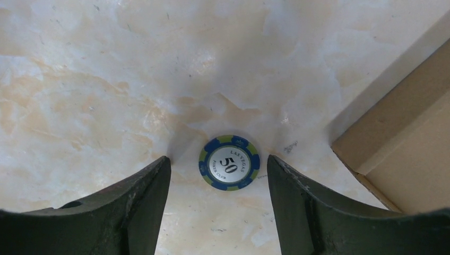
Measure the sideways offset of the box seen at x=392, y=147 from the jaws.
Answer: Right by 0.086 m.
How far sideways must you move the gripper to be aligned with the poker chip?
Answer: Right by 0.006 m.
